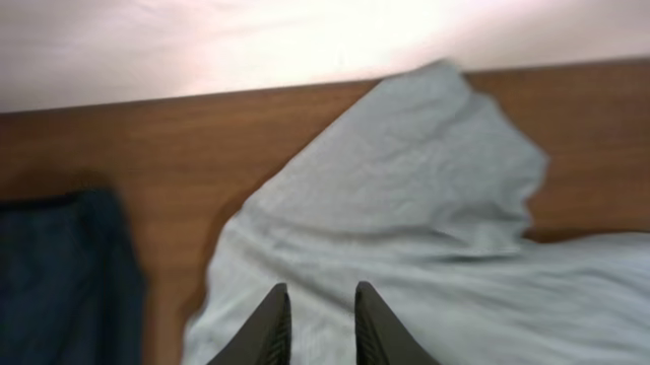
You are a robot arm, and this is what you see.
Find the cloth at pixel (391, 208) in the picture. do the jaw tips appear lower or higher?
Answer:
lower
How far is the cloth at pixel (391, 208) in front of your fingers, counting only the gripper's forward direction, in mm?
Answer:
171 mm
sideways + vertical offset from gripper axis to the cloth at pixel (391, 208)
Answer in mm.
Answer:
56 mm right, 70 mm down
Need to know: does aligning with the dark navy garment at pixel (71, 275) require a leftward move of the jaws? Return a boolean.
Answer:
true
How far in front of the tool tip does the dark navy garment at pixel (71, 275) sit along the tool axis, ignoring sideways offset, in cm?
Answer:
11.0 cm
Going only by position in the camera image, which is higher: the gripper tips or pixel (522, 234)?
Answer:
pixel (522, 234)
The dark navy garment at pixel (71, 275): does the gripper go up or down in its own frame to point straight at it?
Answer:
down
